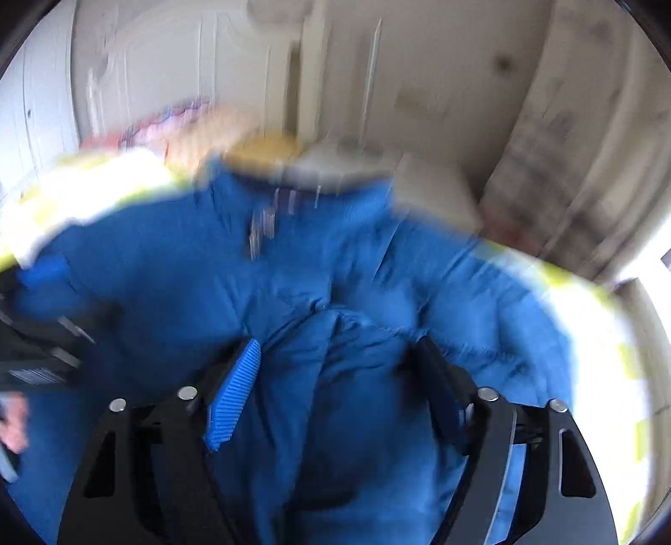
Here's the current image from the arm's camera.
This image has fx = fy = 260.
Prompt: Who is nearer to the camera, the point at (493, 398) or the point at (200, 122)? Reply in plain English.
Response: Comparing how far the point at (493, 398) and the point at (200, 122) are from the camera, the nearer is the point at (493, 398).

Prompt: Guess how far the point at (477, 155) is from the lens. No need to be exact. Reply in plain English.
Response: From the viewpoint of this photo, the point at (477, 155) is 78 cm away.

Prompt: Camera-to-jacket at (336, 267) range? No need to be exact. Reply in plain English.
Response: The jacket at (336, 267) is at a depth of 17 cm.

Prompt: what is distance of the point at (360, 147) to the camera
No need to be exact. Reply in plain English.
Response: From the lens, the point at (360, 147) is about 82 cm away.

